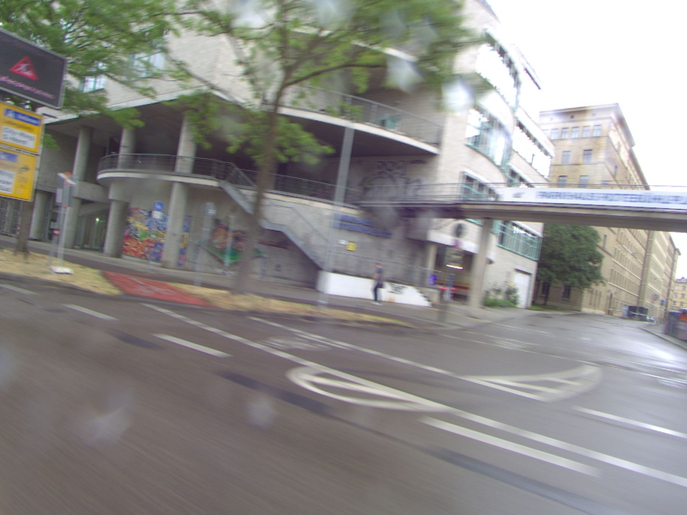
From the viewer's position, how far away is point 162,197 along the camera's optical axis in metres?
25.4

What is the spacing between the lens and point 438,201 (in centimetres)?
2087

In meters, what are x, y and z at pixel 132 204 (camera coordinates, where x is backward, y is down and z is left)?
(-27.31, -3.21, 13.38)

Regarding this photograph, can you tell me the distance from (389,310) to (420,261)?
344 inches

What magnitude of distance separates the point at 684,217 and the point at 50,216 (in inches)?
1693

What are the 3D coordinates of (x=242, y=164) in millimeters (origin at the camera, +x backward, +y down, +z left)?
(-35317, -7357, 8315)

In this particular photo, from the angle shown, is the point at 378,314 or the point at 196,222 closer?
the point at 378,314

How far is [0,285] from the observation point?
10.6 m

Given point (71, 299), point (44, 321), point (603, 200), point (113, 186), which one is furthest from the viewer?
point (113, 186)

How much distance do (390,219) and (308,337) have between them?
1602 centimetres

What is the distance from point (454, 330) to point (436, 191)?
11562mm

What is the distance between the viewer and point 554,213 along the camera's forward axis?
58.5 feet

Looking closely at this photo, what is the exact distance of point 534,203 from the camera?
711 inches

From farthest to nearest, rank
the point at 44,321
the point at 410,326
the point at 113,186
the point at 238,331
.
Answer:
1. the point at 113,186
2. the point at 410,326
3. the point at 238,331
4. the point at 44,321

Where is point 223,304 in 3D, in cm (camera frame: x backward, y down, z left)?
(-1198, 127, 338)

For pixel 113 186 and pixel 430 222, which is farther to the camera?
pixel 113 186

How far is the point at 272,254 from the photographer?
23.3 meters

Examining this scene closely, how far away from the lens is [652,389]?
8.45 m

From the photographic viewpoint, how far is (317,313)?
12.3 metres

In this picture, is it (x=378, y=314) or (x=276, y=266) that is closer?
(x=378, y=314)

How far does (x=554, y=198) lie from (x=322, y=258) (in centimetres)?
1180

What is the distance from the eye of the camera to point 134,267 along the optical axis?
21470 mm

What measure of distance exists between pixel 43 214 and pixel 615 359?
4107 cm
